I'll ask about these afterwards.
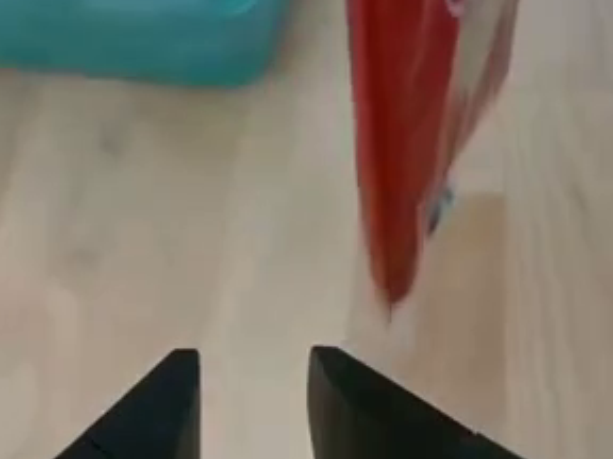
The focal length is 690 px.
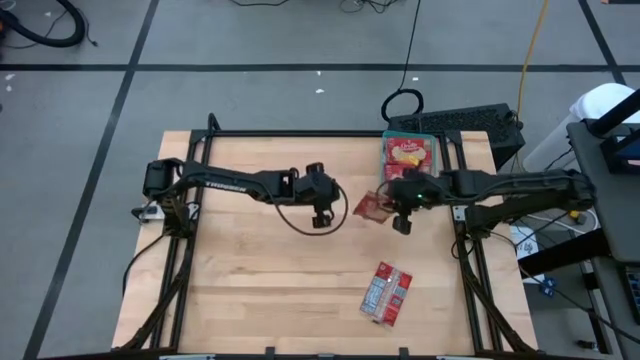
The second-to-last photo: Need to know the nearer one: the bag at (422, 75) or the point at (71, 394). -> The bag at (422, 75)
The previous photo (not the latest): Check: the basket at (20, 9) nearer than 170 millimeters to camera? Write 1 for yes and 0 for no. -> 0
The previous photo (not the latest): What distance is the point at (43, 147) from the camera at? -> 273 millimeters
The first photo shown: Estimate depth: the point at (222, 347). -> 228 millimeters
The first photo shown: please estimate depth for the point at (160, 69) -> 271 millimeters
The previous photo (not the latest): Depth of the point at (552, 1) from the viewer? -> 284 millimeters
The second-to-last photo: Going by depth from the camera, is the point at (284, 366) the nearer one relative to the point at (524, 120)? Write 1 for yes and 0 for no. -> 1
